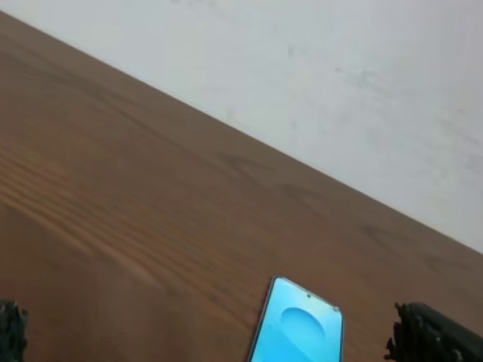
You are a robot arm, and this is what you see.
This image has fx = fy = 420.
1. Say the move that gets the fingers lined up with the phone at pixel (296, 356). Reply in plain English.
In the plane perpendicular to the gripper's axis, the tool must move to align with the phone at pixel (296, 356) by 66 millimetres right and 183 millimetres down.
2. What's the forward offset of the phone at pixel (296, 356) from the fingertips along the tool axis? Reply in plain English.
The along-axis distance from the fingertips to the phone at pixel (296, 356) works out to 150 millimetres.
